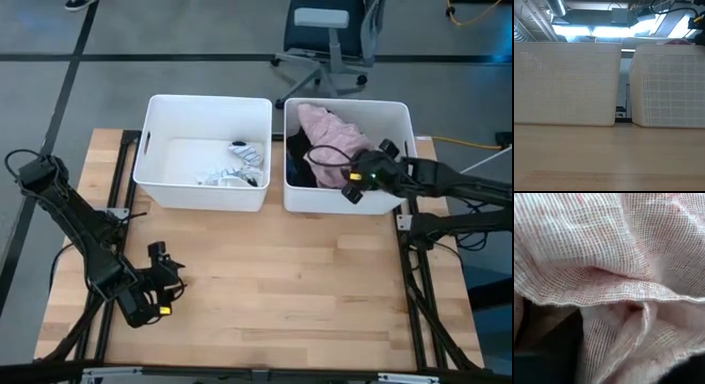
Question: What three-part shift, in the hand's frame, reaches the cloth @ [636, 307]?
Answer: right by 7mm / up by 23mm / back by 30mm

